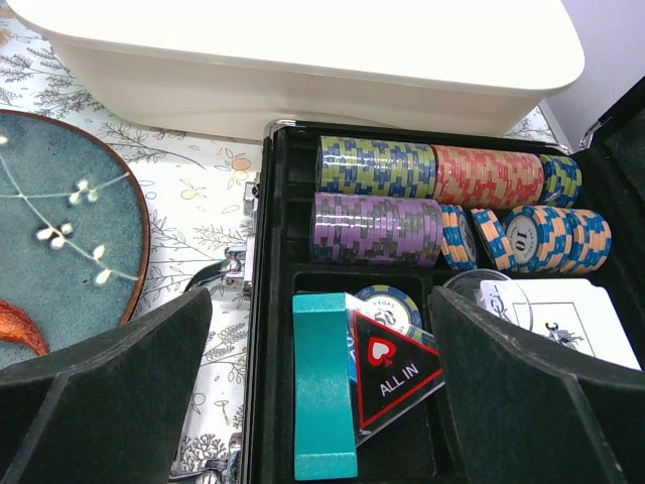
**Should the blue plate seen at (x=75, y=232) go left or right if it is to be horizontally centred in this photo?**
right

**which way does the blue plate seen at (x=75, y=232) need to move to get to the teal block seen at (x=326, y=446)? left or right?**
right

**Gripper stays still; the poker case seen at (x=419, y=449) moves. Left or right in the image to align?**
left

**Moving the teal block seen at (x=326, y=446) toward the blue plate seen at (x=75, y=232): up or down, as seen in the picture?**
up

